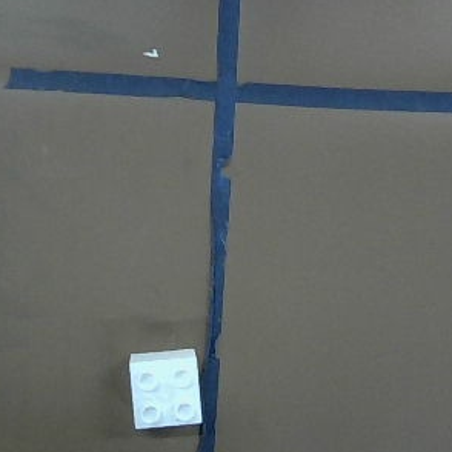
For my lab report, what is the width of the white block? Report lengths in m.
Answer: Around 0.031 m across.
